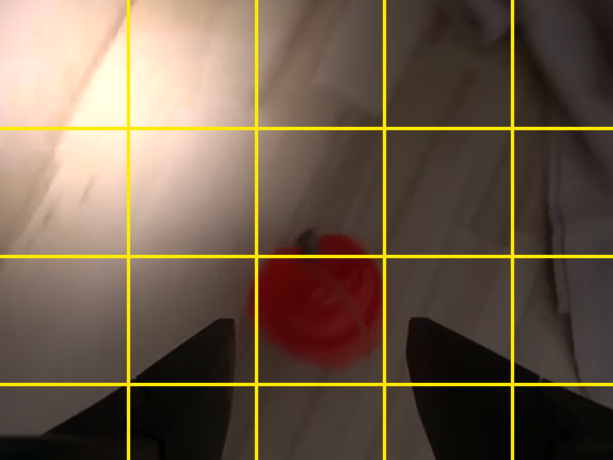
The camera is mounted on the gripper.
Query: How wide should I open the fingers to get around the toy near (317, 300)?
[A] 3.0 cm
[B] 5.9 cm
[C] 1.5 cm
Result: B
